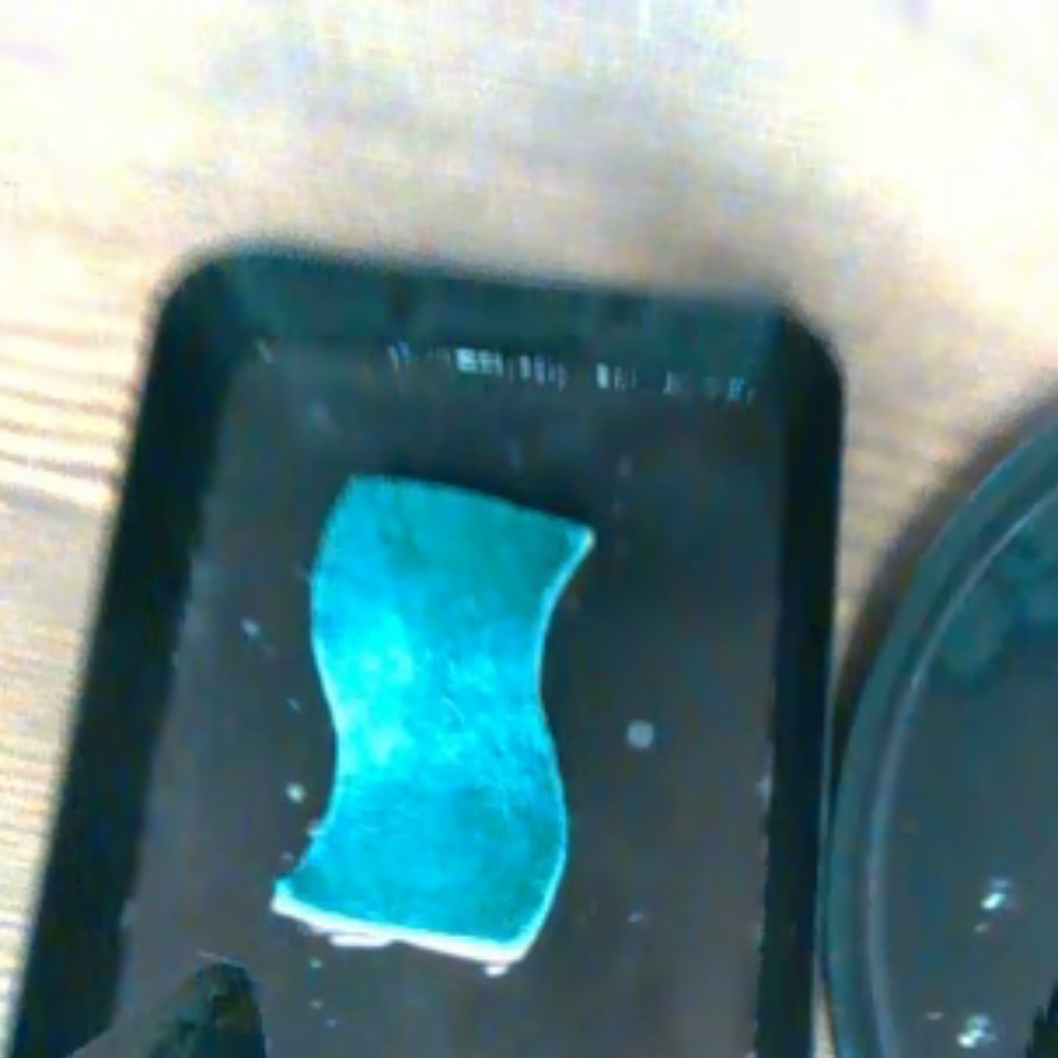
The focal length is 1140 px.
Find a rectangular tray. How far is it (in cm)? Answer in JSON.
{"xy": [637, 413], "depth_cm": 34.4}
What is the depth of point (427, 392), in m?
0.340
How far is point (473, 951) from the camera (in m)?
0.281
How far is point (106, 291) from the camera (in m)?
0.343
